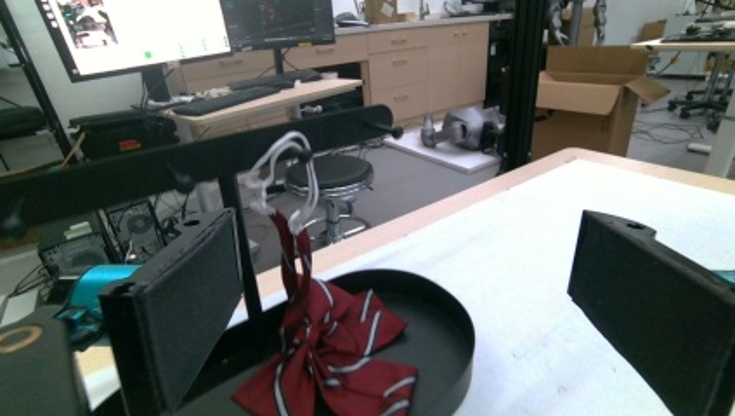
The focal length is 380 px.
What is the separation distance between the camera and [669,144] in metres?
2.476

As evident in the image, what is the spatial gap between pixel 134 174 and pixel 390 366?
221mm

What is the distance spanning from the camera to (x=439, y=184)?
2.198 m

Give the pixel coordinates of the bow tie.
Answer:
(335,356)

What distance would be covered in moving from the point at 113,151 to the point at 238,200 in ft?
8.425

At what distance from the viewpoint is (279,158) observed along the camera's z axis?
0.241 meters

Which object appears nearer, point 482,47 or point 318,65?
point 318,65

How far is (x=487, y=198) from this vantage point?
21.92 inches

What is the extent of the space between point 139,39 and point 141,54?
0.052 metres

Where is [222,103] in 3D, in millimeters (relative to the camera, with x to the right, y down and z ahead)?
(-521, -377, 1347)

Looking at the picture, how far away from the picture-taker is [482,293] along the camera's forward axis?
0.370m

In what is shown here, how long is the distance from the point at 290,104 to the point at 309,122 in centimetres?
129.0

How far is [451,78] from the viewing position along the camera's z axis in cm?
340.0

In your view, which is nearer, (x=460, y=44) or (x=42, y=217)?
(x=42, y=217)

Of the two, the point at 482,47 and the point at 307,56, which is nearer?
the point at 307,56

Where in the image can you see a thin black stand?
(247, 260)

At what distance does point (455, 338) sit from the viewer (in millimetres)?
315

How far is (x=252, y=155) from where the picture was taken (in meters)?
0.231

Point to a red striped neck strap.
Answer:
[290, 252]

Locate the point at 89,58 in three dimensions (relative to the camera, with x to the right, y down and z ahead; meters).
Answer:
(-0.931, -0.502, 1.247)
